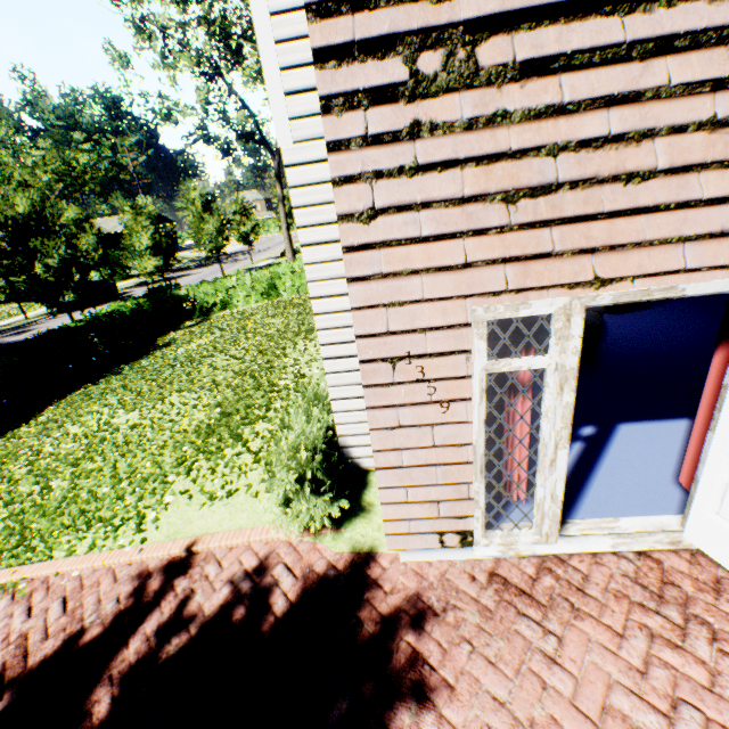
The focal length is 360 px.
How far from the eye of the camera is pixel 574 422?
15.7 feet

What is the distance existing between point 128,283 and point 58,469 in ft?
117

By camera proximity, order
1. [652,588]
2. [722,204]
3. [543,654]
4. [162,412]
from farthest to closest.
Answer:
1. [162,412]
2. [652,588]
3. [543,654]
4. [722,204]

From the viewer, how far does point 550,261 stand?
2.27 m

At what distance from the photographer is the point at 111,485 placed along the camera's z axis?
5992 millimetres

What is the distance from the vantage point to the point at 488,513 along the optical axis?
3.66m

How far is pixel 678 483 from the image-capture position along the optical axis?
3.68 metres

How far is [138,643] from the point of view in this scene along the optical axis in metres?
3.44

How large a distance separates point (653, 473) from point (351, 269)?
3879mm

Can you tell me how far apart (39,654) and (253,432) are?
303 cm

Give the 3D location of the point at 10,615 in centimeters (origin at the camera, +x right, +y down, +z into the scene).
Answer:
(-395, 281, 407)

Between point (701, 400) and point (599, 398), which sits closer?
point (701, 400)

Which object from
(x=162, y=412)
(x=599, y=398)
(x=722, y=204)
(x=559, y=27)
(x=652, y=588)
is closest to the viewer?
(x=559, y=27)

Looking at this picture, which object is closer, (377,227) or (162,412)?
(377,227)

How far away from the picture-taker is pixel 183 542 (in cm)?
438

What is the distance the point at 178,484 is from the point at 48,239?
48.5ft

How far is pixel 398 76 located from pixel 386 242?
0.83 metres

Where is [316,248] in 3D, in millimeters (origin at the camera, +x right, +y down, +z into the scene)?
(-456, -1088, 3432)

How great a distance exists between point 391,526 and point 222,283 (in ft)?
53.7

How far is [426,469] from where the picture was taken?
9.87 ft

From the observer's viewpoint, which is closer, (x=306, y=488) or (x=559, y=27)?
(x=559, y=27)

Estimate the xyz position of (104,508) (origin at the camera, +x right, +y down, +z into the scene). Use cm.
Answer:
(-391, 216, 547)

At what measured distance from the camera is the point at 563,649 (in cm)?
276
